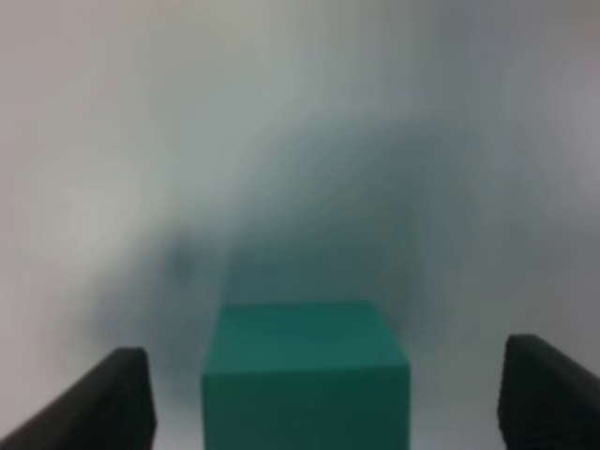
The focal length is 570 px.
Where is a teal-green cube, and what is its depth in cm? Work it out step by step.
Location: (307, 375)
Opposite edges: (202, 375), (409, 375)
Size in pixels = 409 - 202 = 207 px
Real size: about 3.8 cm
Depth = focal length * real size / size in pixels = 570 * 3.8 / 207 = 10.5 cm
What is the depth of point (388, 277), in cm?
14.4
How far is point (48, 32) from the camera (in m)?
0.130
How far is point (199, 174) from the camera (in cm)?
13.7
